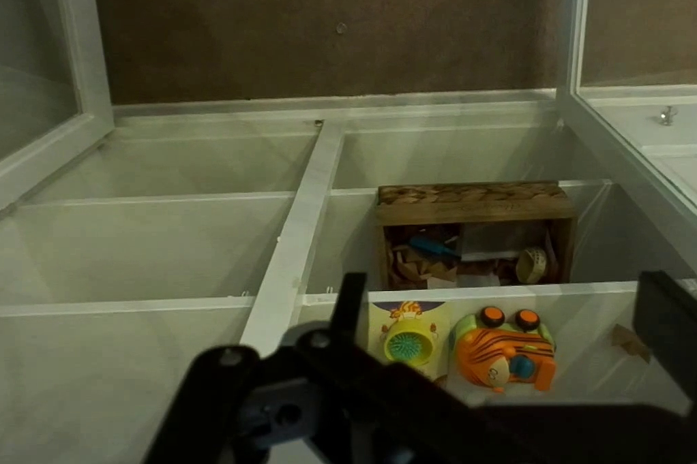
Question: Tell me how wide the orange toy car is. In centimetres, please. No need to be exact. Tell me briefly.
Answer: 12 cm wide.

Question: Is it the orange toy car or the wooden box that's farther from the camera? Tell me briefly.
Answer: The wooden box.

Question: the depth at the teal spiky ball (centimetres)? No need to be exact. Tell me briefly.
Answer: Approximately 59 cm.

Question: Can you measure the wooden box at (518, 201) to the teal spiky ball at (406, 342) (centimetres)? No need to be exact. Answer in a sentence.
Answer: My estimate is 29 cm.

